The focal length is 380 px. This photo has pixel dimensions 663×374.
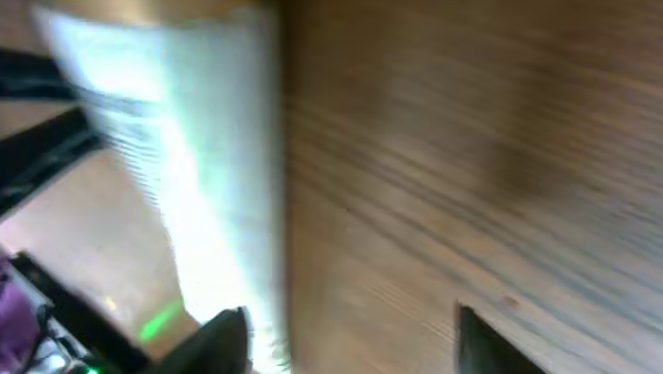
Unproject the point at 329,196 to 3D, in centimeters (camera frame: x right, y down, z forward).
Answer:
(0.0, 0.3, 12.8)

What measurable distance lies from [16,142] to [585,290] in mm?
182

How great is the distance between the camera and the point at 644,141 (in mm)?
72

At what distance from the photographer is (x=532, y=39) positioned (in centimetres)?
7.5

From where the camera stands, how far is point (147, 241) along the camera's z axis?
23.6 centimetres

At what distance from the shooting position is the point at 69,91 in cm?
12.6

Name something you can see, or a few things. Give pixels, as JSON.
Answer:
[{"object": "tube", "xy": [195, 160]}]

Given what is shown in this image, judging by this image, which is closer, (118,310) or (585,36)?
(585,36)

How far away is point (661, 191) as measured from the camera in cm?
7.4

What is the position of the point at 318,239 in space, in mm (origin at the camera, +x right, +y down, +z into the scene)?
(-5, 20, 141)

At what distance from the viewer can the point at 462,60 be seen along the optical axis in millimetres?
84

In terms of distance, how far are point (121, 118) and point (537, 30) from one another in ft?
0.375

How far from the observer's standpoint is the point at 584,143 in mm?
78

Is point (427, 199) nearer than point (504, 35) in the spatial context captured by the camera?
No

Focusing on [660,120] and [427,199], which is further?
[427,199]

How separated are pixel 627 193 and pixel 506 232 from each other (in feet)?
0.092

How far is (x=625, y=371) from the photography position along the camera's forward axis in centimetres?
9.6
